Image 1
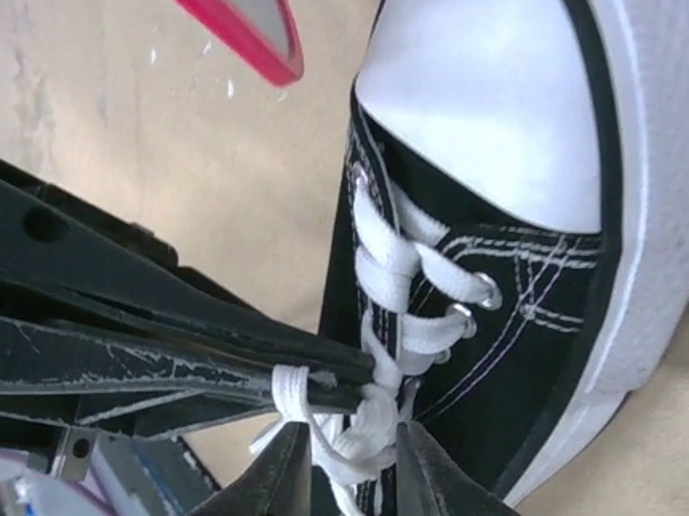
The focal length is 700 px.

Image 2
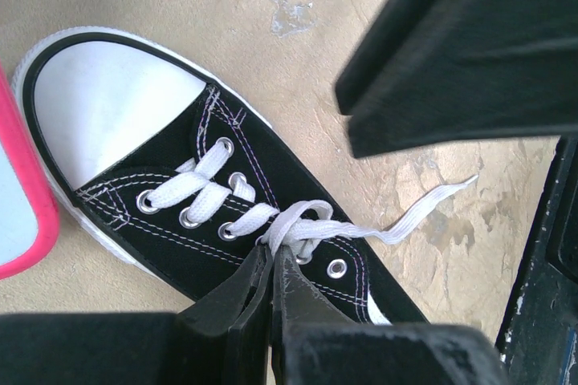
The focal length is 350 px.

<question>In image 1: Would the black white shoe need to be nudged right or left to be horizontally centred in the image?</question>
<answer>left</answer>
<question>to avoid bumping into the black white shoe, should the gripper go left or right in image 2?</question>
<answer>right</answer>
